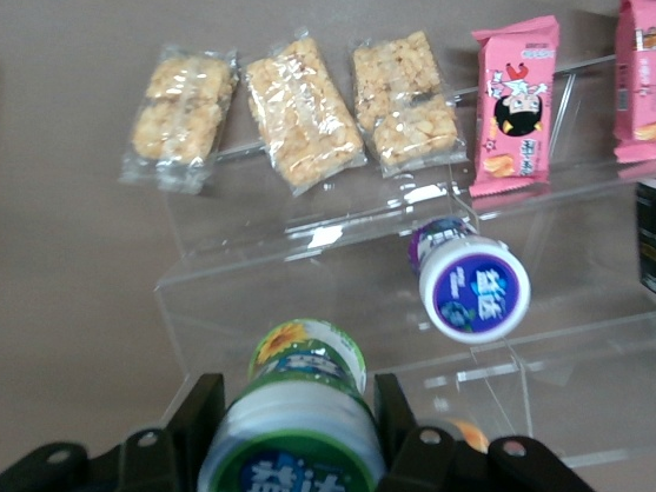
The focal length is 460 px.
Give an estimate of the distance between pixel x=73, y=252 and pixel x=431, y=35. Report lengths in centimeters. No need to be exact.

37 centimeters.

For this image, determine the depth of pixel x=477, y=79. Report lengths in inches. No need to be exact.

15 inches.

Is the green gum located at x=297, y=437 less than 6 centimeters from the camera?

No.

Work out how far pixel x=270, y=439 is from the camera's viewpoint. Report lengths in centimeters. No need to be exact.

12 centimeters.

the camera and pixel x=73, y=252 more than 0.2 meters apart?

Yes.

